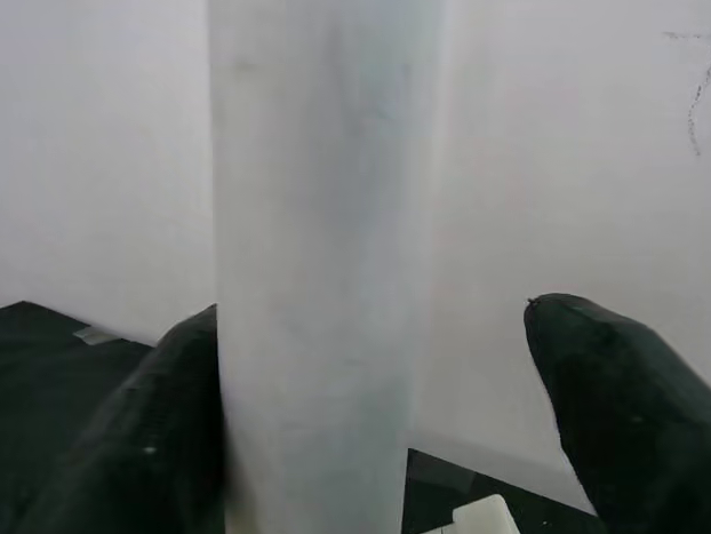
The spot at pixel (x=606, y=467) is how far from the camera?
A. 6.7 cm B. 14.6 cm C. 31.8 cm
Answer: A
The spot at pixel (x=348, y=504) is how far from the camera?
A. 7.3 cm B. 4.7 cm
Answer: A
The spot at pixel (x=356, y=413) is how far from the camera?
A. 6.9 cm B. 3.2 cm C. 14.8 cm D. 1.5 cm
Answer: A
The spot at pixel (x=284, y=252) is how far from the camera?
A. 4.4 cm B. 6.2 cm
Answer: B
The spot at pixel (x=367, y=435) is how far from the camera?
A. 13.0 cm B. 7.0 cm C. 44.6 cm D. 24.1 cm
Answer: B
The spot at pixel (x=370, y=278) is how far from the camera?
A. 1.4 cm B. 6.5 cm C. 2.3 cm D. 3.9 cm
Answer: B
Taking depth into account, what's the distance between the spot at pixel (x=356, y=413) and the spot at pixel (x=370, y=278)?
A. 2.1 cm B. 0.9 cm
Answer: A
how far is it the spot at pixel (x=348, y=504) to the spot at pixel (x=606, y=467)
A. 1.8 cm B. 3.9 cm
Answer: B
